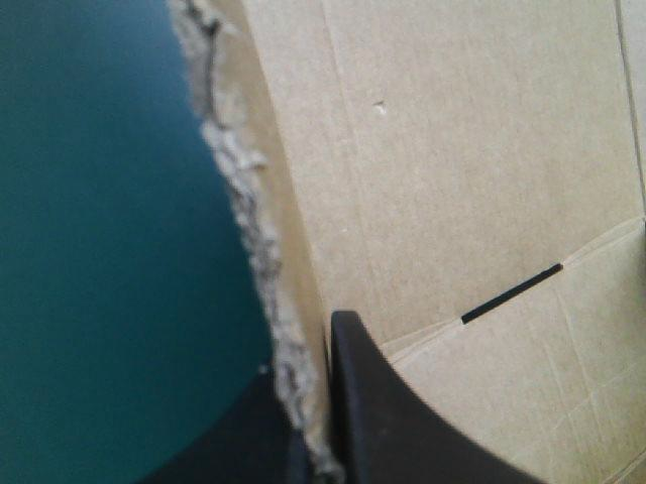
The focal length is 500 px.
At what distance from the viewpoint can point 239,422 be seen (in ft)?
0.241

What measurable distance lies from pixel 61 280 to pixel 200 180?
8.3cm

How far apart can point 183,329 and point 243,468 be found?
19.5cm

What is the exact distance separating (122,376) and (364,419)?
20.9 centimetres

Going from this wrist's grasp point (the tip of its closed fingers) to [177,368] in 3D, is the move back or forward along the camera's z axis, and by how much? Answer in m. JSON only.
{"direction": "forward", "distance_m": 0.127}

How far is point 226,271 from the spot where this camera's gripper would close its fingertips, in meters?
0.134

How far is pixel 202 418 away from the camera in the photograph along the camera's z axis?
24.9 centimetres

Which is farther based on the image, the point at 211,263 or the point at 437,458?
the point at 211,263

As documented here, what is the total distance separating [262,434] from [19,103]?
9.05 inches

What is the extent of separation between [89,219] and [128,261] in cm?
2.8

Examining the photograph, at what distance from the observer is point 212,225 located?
9.60 inches

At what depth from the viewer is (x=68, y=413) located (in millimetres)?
249

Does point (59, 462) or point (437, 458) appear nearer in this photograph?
point (437, 458)

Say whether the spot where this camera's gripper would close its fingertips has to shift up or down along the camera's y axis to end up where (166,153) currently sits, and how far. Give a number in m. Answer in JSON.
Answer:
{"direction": "up", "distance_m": 0.062}

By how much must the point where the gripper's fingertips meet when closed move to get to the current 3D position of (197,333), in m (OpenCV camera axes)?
(-0.061, 0.026, 0.127)

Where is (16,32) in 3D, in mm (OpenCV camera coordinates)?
(-141, -86, 234)

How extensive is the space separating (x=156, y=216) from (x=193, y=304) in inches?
1.83

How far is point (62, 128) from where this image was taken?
0.239 meters

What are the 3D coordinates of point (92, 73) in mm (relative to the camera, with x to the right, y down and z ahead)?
(-107, -68, 237)

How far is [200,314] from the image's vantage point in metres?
0.246

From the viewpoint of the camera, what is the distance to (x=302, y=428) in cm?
7.2

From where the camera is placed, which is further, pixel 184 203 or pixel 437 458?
pixel 184 203

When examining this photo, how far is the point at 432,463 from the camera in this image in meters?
0.061

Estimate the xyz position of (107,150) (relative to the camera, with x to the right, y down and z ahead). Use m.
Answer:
(-0.101, -0.032, 0.240)

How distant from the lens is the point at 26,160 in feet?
0.787
